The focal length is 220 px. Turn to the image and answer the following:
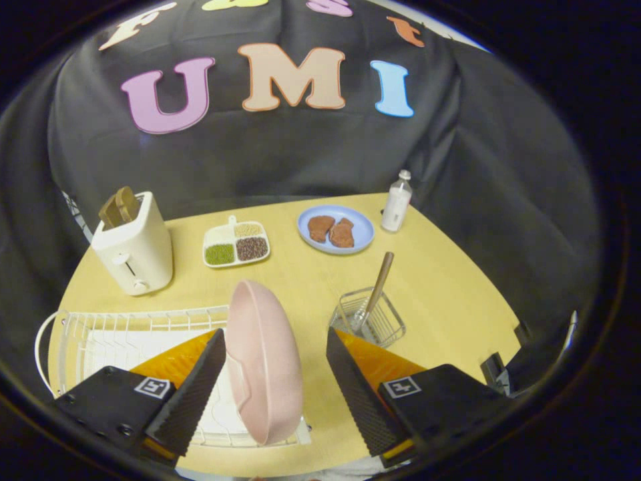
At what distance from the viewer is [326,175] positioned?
2.692 ft

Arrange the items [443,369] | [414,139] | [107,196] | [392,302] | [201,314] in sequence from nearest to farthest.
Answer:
1. [443,369]
2. [201,314]
3. [392,302]
4. [107,196]
5. [414,139]

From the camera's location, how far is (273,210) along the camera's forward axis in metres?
0.700

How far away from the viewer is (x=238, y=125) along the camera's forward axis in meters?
0.569

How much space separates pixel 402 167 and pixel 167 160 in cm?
94.0

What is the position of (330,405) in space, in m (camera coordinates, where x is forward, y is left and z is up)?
(0.234, -0.030, -0.278)

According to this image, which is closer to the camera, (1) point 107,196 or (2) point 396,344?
(2) point 396,344

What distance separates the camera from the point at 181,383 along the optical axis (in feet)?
0.194

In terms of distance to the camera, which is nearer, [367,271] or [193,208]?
[367,271]

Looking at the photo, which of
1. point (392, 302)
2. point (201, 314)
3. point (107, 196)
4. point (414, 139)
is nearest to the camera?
point (201, 314)

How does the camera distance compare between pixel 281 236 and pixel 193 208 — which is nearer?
pixel 281 236

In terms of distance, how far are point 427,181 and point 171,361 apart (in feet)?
3.889

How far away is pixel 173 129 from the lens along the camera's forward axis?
0.472 metres

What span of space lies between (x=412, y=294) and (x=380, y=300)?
86 millimetres

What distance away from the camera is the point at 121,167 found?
1.483 feet

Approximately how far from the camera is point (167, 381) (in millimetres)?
54

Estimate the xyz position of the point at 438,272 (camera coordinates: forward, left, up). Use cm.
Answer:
(51.4, -31.6, -9.0)

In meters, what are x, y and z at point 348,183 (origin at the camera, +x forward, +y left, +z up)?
(0.875, -0.121, 0.270)

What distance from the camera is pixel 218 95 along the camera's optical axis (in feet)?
1.524

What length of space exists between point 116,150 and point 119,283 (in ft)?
1.699

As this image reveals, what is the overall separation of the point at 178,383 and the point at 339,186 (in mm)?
886

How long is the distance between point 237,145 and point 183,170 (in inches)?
8.14

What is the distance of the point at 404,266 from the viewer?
0.522 meters
